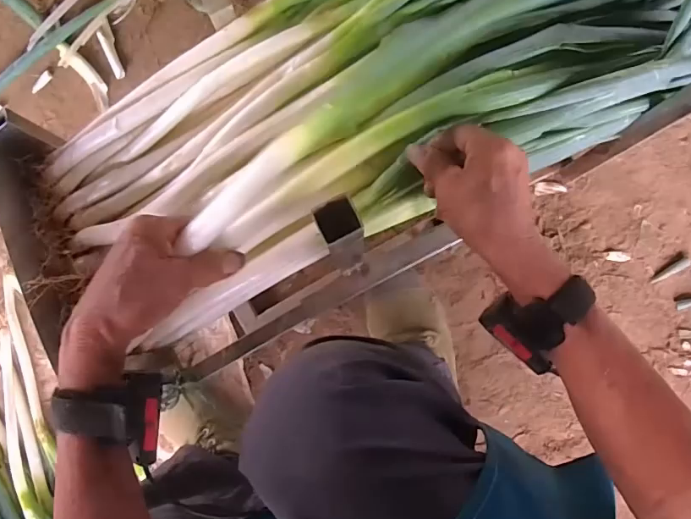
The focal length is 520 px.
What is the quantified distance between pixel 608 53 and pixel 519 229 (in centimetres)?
20.4

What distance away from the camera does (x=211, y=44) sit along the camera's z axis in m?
0.486

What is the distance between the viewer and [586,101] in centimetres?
39.6

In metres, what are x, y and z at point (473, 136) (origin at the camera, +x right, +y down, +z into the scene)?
(0.095, -0.096, 0.385)

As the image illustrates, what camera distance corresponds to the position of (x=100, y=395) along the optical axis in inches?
11.84

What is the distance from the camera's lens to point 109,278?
326 mm

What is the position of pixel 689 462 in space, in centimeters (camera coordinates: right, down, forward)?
(22.6, 13.2, 27.1)

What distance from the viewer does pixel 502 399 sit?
2.359 ft

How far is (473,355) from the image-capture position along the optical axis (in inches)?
28.89

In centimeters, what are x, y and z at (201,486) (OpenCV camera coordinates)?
(-17.1, 24.7, 53.3)

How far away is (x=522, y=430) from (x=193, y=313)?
1.671 ft

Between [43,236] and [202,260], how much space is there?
20.8 centimetres

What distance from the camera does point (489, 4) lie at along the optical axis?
42.4 cm

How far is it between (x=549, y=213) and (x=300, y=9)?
471 mm

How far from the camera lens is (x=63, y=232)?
0.476 metres

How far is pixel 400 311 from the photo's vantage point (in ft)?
2.287
